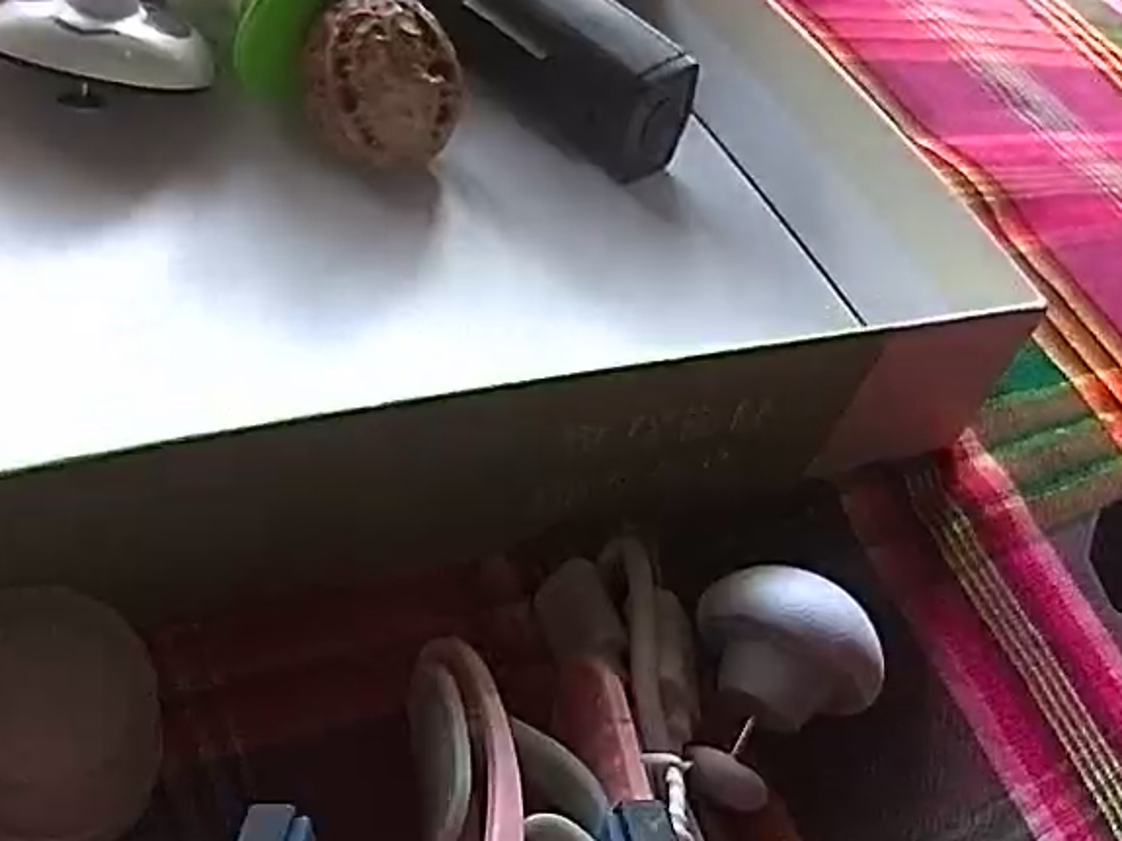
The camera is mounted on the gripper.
Which would be the incorrect pick if the instruction was 'take the one on the right in this view', the white mushroom-shaped knob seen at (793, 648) or the pale round puck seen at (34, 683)?
The pale round puck
Printed on a clear overhead transparency and flipped over, which side of the pale round puck would the white mushroom-shaped knob show up on, right or left?
Left
